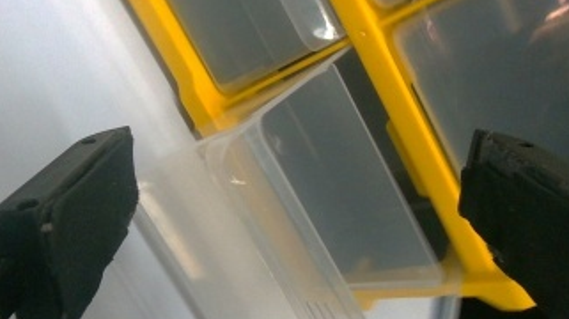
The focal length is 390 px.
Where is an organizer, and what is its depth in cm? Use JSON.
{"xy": [280, 227], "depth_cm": 10.8}
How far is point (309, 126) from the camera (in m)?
0.187
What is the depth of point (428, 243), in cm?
18.0
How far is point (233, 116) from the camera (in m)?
0.206
